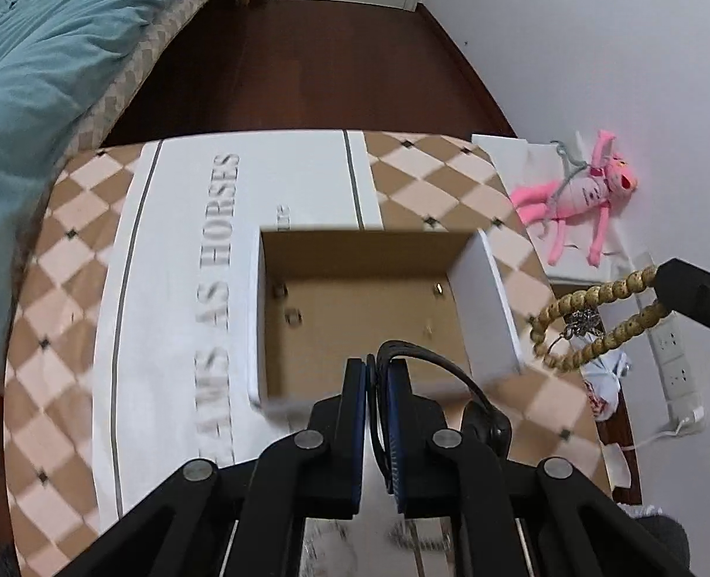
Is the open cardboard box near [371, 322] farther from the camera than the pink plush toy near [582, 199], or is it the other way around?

the pink plush toy

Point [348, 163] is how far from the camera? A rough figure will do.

380 mm

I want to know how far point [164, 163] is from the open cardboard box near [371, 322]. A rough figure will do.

281 mm

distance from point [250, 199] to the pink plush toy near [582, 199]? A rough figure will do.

733 mm

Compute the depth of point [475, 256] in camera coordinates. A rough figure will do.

279 mm

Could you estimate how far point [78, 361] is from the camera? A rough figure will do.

234 mm

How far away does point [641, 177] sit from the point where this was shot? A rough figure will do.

608 mm

